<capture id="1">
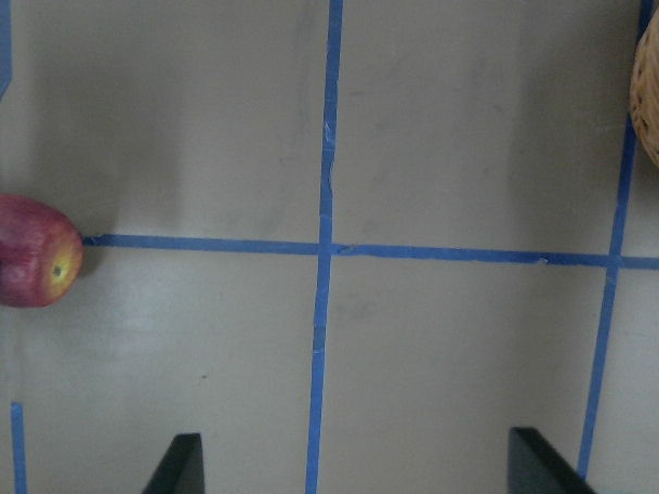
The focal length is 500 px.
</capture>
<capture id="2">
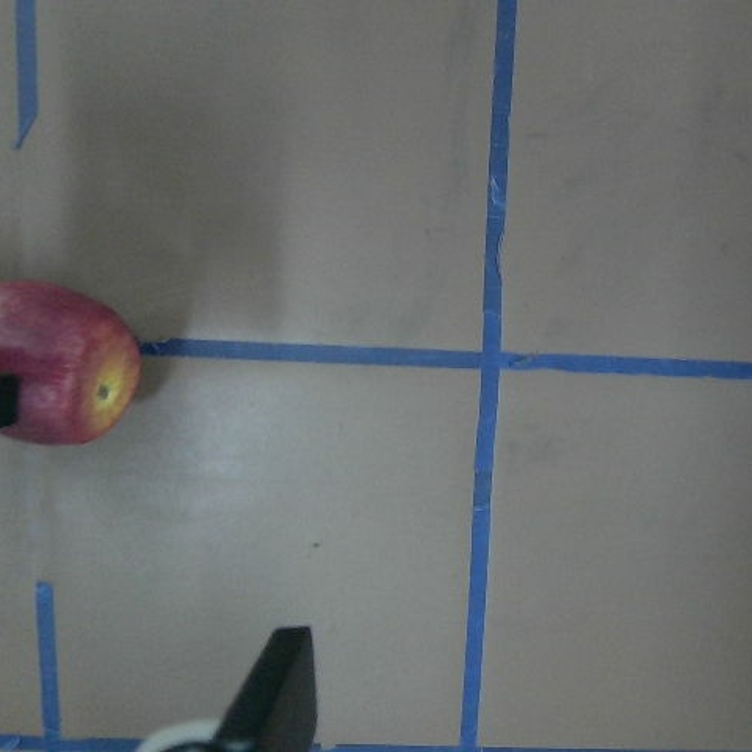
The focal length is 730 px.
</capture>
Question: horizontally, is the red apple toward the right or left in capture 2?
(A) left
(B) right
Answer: A

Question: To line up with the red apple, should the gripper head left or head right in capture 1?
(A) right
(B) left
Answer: B

